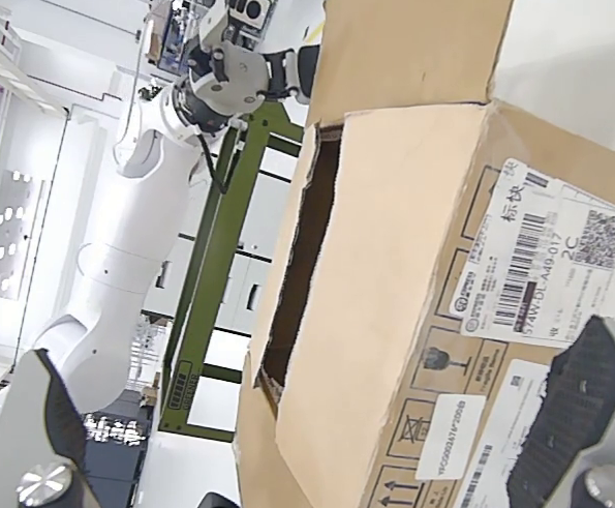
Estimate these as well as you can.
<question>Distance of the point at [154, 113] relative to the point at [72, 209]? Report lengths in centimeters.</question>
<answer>677.3 centimeters</answer>
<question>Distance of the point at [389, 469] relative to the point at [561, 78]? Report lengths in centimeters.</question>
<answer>34.5 centimeters</answer>
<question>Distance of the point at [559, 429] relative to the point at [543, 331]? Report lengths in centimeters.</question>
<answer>18.2 centimeters</answer>
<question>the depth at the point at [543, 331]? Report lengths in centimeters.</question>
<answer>24.9 centimeters</answer>
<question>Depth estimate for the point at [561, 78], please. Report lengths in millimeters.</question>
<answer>407 millimeters</answer>
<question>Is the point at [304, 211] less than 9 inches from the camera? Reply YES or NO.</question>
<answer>NO</answer>
